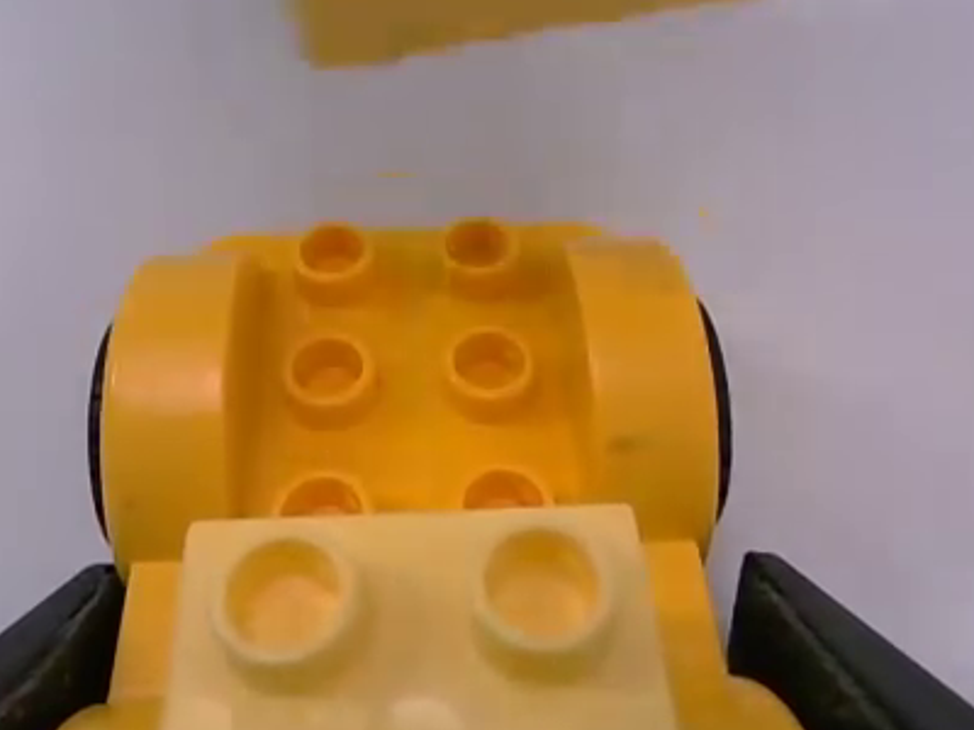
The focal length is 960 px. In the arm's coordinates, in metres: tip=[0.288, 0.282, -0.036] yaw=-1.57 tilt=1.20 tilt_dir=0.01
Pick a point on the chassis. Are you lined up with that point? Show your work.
Chassis: at (174, 405)
Where the gripper would land if lowered vertically: (435, 616)
Offset right in the picture ≈ -0.022 m
Offset up in the picture ≈ 0.008 m
Picture right, in the arm's axes = (cos(yaw), sin(yaw)) = (cos(-1.57), sin(-1.57)) = (0.001, -1.000)
Picture up, in the arm's axes = (-sin(yaw), cos(yaw)) = (1.000, 0.001)
Move = offset right · picture right + offset up · picture up = -0.022 · (0.001, -1.000) + 0.008 · (1.000, 0.001) = (0.008, 0.022) m
Goal = tip + move = (0.288, 0.282) + (0.008, 0.022) = (0.296, 0.304) m
Length of the move = √(0.008² + 0.022²) = 0.023 m
Lined up (within 0.02 m)? 0.023 ≥ 0.02, so no
